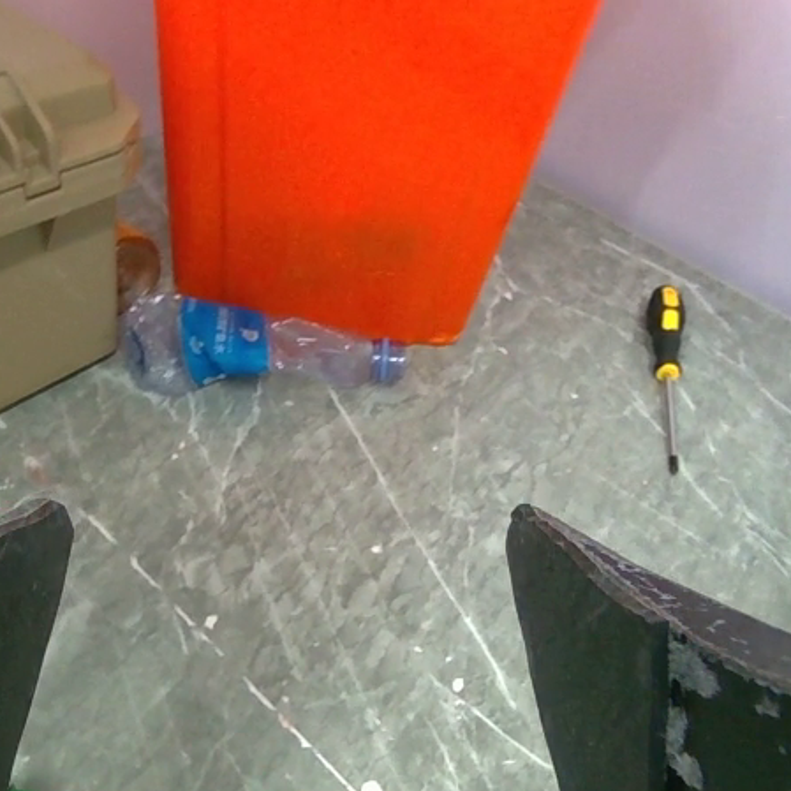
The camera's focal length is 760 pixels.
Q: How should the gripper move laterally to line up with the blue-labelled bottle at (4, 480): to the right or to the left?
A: left
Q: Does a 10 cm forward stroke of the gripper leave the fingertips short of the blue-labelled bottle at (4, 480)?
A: yep
